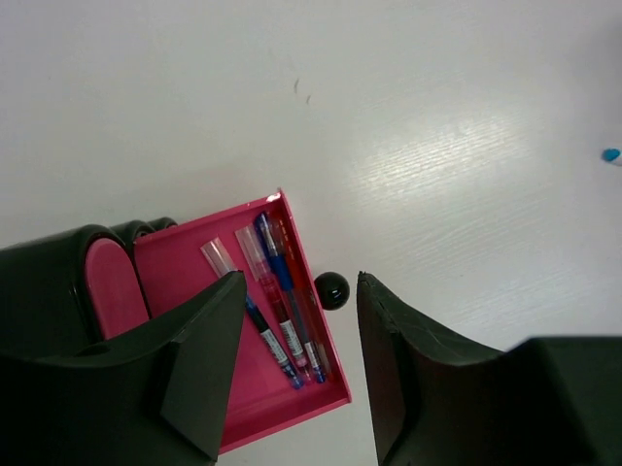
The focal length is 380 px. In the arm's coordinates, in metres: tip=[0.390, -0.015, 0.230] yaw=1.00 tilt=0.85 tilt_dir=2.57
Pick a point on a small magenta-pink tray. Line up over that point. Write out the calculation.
Small magenta-pink tray: pixel (264, 407)
Where the gripper would land: (304, 255)
Offset right in the image ≈ -0.034 m
Offset up in the image ≈ -0.125 m
Image right, in the arm's axes = (cos(yaw), sin(yaw)) = (cos(1.00), sin(1.00)) = (0.540, 0.841)
Image up, in the arm's axes = (-sin(yaw), cos(yaw)) = (-0.841, 0.540)
Move = offset right × image right + offset up × image up = -0.034 × (0.540, 0.841) + (-0.125) × (-0.841, 0.540) = (0.087, -0.096) m
Goal = tip + move = (0.390, -0.015) + (0.087, -0.096) = (0.477, -0.111) m
Length of the move = √(0.087² + (-0.096)²) = 0.130 m
Lined up before moving (within 0.02 m)? 0.130 ≥ 0.02, so no
